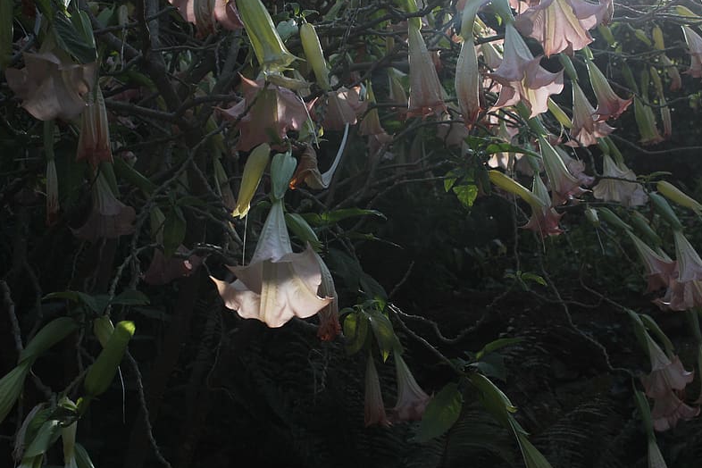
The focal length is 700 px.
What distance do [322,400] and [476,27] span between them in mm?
1426

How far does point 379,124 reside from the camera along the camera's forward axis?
6.62ft

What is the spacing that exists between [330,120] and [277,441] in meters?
1.56

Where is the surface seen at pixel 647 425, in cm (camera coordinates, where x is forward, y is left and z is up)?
(176, -74, -48)

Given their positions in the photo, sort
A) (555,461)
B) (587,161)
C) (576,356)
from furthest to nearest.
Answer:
(587,161)
(576,356)
(555,461)

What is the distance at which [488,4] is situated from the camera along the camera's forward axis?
147 cm

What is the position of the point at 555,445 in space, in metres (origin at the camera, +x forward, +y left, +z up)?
(2.43, -0.71, -0.73)

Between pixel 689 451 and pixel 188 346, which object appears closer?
pixel 689 451

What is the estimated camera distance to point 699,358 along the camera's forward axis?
2066mm

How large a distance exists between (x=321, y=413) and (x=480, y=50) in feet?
4.67

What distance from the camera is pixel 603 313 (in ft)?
11.6

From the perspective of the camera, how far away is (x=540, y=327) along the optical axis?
3.35 metres

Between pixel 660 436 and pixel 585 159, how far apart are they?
2509mm

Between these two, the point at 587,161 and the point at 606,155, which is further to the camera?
the point at 587,161

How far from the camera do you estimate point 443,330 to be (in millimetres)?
3357

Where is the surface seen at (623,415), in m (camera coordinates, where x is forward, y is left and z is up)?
(3.11, -1.20, -0.80)

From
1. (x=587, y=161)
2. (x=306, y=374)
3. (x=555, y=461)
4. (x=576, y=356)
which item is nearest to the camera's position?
(x=555, y=461)

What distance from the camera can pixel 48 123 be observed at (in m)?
1.38

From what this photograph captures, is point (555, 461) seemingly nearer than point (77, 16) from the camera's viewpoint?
No

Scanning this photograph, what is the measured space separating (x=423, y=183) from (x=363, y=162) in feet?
1.52

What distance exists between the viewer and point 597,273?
3.76 m

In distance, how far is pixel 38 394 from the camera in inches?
76.8

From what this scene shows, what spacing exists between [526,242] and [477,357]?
3.05 meters
